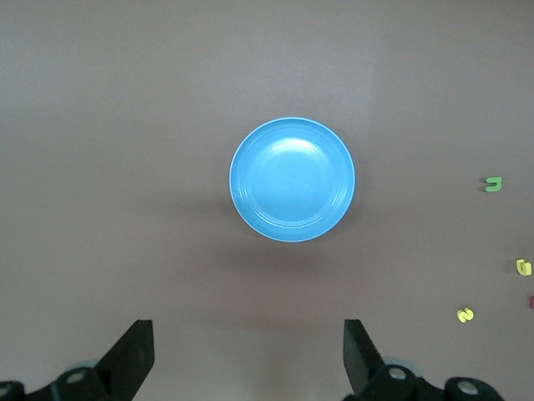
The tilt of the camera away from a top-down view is 11 deg.
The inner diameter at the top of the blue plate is 185 mm.
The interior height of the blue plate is 17 mm.
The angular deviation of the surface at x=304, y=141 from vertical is 84 deg.
